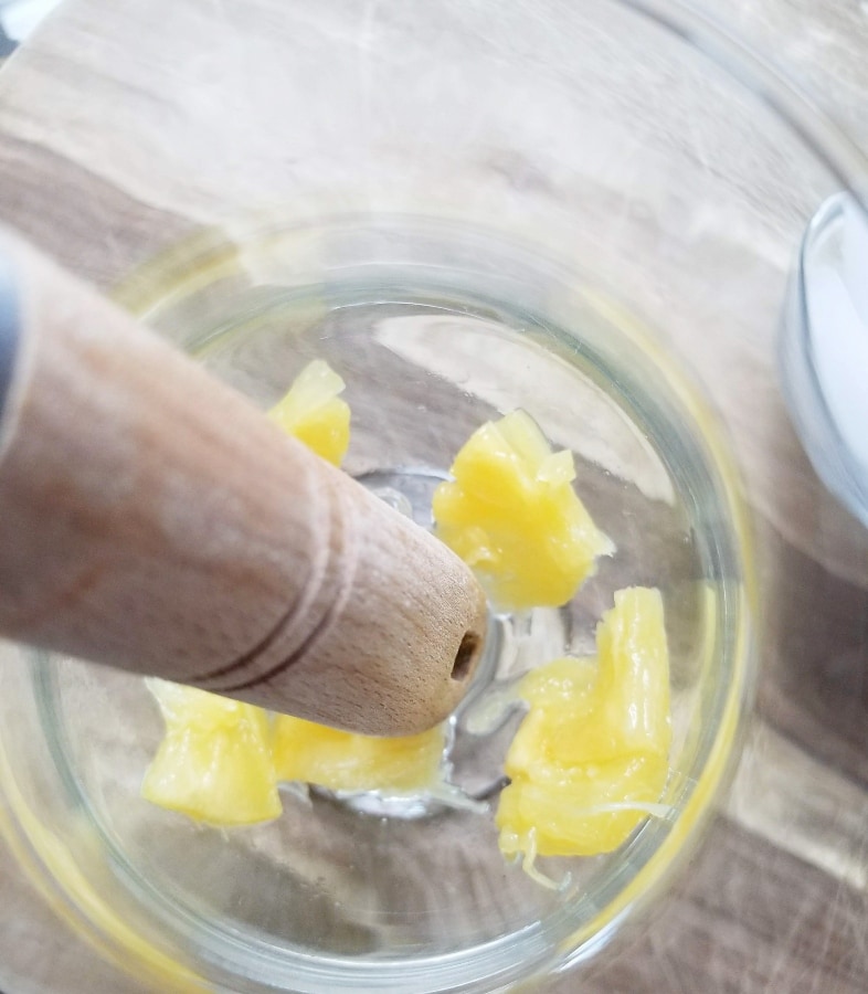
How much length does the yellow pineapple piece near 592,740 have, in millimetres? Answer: 29 mm
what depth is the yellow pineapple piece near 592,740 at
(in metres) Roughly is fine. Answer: 0.15 m
